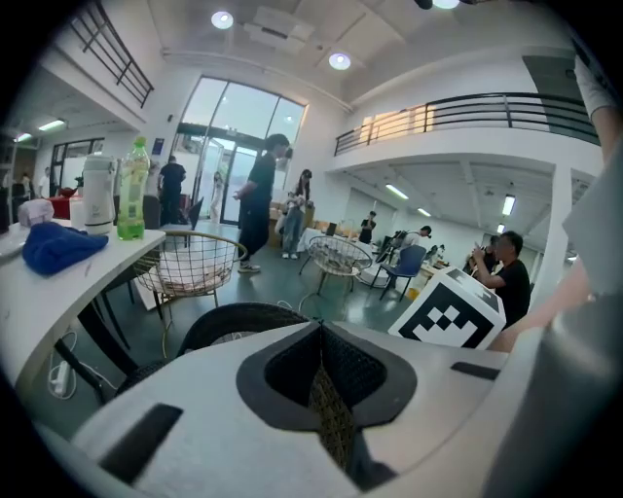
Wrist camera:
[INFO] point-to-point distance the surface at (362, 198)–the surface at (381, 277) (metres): 4.06
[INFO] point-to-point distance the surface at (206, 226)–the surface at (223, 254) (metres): 2.01
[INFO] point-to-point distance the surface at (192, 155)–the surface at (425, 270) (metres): 6.16
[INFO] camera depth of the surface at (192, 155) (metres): 2.84
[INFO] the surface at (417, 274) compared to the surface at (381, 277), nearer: surface at (417, 274)
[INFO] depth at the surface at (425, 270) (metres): 2.40
